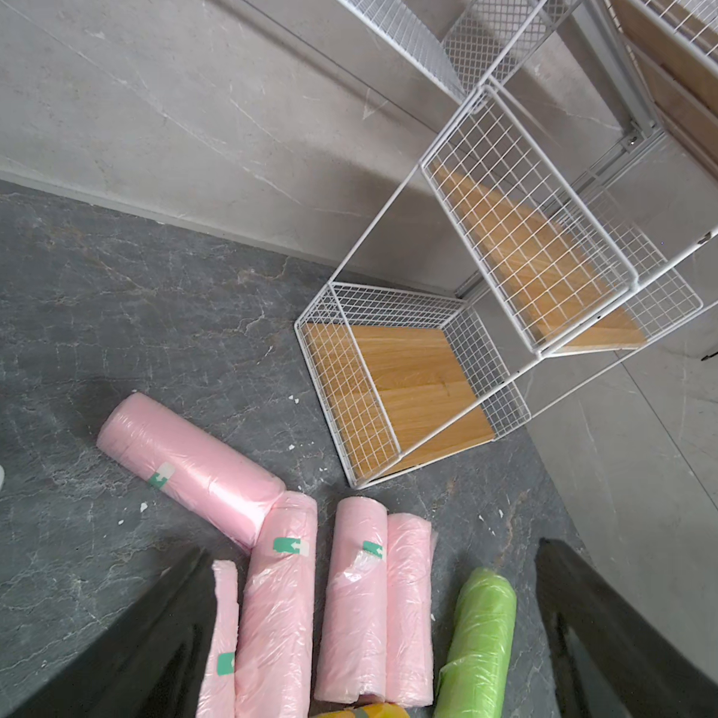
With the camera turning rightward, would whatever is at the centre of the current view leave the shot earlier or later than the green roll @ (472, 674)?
earlier

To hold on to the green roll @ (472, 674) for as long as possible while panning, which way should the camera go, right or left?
right

